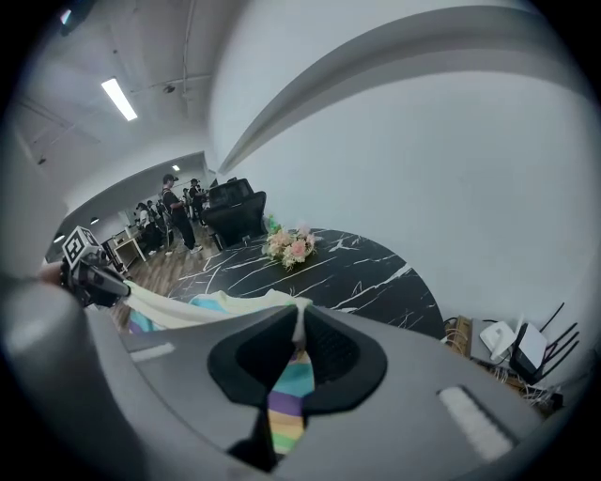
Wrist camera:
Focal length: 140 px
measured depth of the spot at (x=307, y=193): 1.066 m
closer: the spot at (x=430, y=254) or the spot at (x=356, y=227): the spot at (x=430, y=254)
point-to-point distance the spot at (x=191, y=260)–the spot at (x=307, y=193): 2.540 m
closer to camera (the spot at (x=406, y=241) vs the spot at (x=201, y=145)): the spot at (x=406, y=241)
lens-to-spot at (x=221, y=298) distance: 0.324 m
